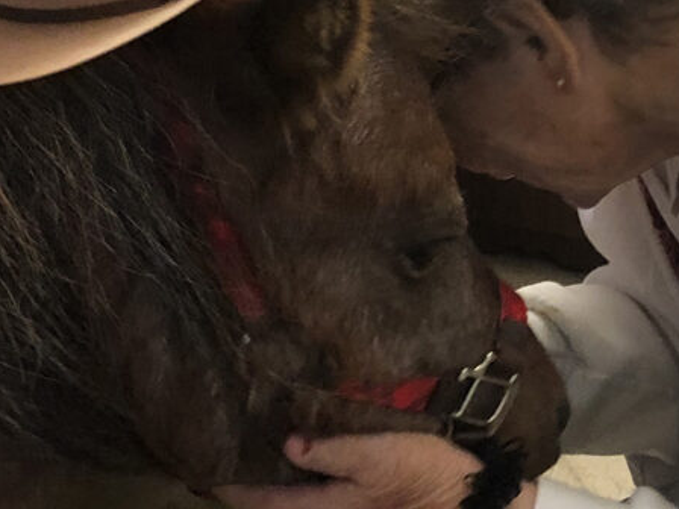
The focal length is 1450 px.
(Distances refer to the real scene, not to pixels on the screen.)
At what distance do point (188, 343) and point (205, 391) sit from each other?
0.12 ft

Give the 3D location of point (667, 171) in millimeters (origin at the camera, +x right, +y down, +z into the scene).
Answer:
(250, -63, 1101)

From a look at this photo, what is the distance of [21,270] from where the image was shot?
2.49ft

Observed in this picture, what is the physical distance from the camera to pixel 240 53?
0.79 m

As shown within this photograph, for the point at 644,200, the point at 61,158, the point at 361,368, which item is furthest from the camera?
the point at 644,200

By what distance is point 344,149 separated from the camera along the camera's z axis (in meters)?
0.83

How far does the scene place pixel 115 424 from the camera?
83 cm

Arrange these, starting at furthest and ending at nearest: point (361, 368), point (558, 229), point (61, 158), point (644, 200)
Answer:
point (558, 229)
point (644, 200)
point (361, 368)
point (61, 158)

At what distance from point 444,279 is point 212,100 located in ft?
0.67

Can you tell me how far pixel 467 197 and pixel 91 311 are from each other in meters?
1.44

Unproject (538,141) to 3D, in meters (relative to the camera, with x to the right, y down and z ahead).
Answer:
(0.14, -0.08, 1.02)

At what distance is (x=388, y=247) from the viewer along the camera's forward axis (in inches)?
34.4

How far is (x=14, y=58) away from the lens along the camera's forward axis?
2.46 ft

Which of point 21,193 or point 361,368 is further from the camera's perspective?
point 361,368

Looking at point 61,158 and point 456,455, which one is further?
point 456,455

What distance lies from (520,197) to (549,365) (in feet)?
3.62

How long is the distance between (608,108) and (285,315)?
1.00 feet

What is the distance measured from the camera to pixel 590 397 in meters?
1.21

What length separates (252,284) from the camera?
828 millimetres

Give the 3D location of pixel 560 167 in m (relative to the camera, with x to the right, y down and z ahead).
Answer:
(0.16, -0.06, 1.04)

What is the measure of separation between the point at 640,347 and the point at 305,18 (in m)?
0.58

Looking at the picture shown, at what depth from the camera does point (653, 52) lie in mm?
988

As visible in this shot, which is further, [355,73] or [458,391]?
[458,391]
